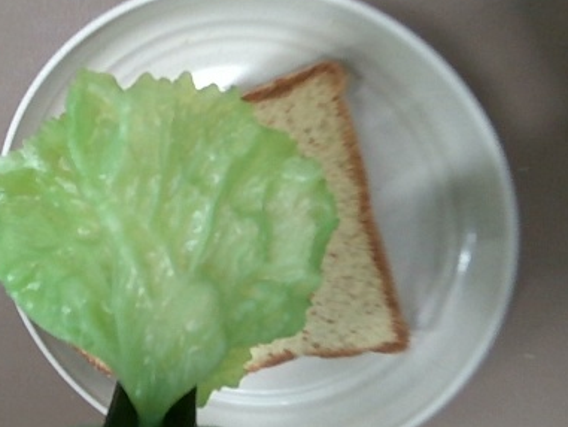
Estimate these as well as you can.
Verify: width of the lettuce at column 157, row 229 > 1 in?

Yep.

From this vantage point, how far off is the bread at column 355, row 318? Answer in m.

Around 0.222 m.

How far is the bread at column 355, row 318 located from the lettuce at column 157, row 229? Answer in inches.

They're about 4.5 in apart.

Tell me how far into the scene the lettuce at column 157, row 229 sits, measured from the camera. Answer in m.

About 0.140 m from the camera.

